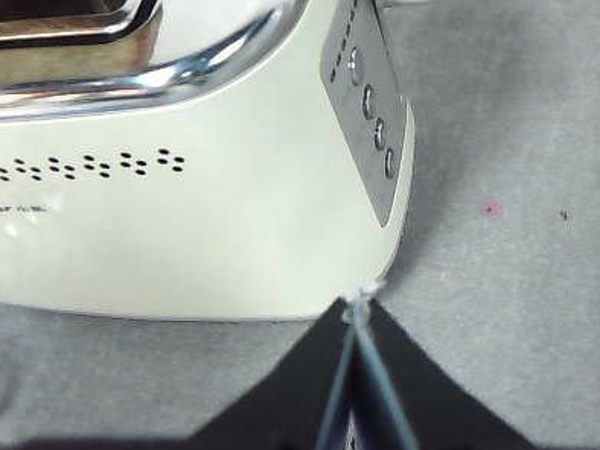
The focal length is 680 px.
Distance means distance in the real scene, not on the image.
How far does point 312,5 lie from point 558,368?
19.3cm

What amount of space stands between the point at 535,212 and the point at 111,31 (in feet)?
0.741

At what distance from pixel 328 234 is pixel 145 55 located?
4.36 inches

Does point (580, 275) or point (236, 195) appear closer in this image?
point (236, 195)

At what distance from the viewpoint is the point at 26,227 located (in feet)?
0.958

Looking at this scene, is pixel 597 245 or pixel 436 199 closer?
pixel 597 245

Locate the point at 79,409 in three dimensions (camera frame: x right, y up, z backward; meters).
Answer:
(-0.110, -0.093, -0.369)

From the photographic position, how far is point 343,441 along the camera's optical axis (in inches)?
4.45

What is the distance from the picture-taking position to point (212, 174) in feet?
0.768

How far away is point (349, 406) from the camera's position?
0.383 ft

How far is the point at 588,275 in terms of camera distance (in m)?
0.317

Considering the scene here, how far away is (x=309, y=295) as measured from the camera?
0.314 metres

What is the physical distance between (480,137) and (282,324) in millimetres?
150

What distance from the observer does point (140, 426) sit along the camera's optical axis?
0.353 metres

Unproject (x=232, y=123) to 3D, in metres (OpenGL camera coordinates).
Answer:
(-0.021, 0.032, -0.216)

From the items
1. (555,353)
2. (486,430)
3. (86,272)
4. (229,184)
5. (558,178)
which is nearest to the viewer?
(486,430)

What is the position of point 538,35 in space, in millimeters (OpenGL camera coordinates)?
(145, 116, -402)

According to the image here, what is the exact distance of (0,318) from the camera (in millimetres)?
416

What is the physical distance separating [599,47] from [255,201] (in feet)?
0.828

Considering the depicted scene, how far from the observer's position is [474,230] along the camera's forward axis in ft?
1.141

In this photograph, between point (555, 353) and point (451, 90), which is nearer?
point (555, 353)

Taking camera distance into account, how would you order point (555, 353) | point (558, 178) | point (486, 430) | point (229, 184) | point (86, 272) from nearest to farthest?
1. point (486, 430)
2. point (229, 184)
3. point (555, 353)
4. point (86, 272)
5. point (558, 178)

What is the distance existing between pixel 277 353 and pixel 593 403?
0.488 feet
